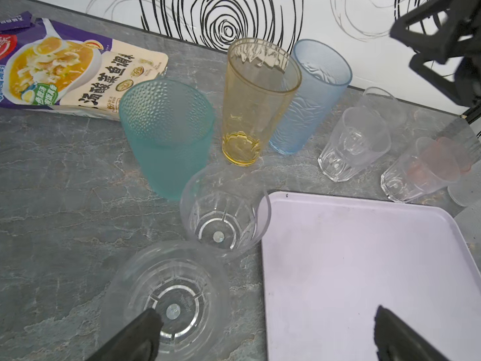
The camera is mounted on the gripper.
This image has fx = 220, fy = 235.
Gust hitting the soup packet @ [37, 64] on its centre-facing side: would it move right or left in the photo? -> left
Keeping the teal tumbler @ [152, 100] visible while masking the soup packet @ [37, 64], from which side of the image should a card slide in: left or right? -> left
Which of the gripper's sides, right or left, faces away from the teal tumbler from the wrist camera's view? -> right
